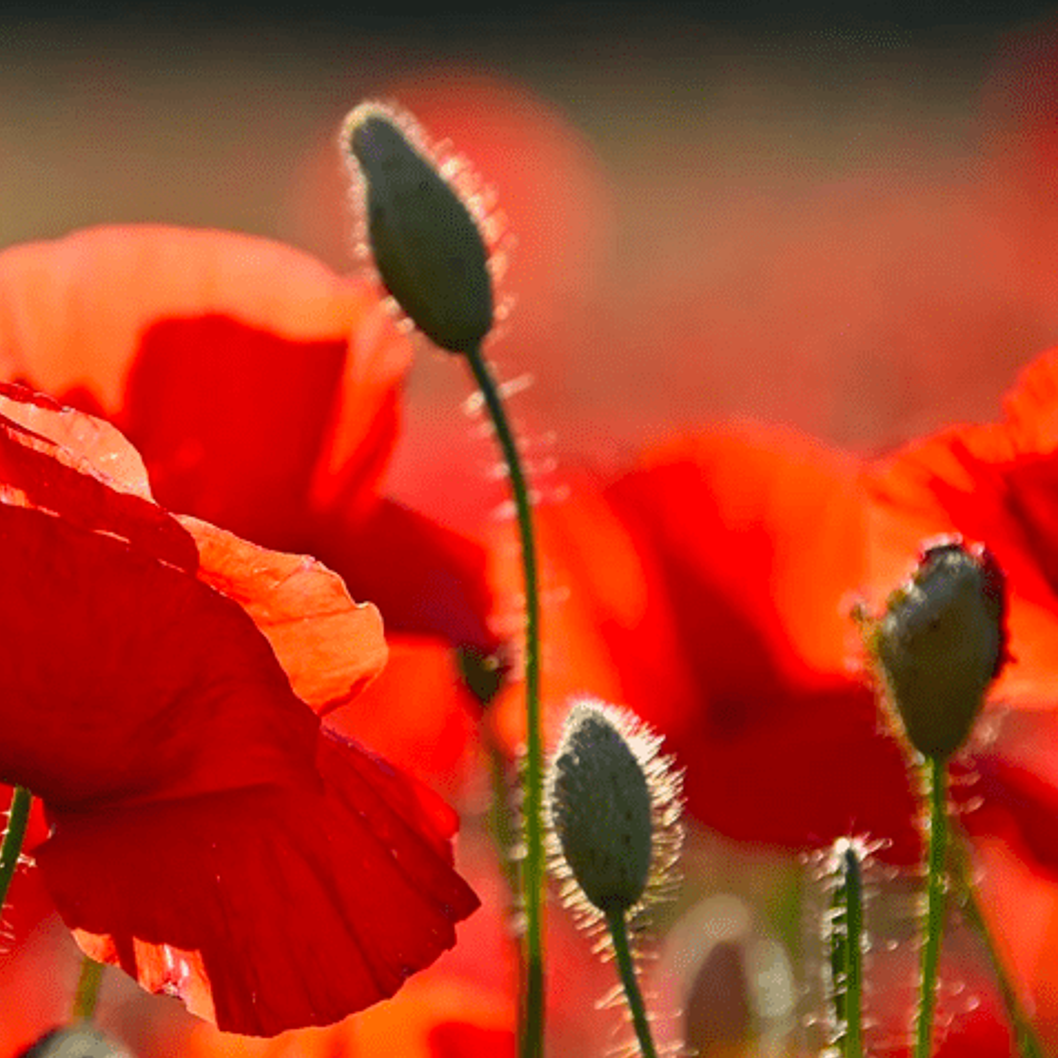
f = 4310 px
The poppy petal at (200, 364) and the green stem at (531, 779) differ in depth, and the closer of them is the green stem.
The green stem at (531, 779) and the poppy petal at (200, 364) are 3.6 inches apart.
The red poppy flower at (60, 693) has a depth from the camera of 13.2 inches.
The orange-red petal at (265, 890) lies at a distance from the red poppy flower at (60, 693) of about 0.9 inches.
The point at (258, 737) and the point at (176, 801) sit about 0.8 inches from each other.
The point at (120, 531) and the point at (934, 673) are 2.5 inches apart.
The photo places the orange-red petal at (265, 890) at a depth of 13.3 inches.
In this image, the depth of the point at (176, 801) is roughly 13.7 inches.
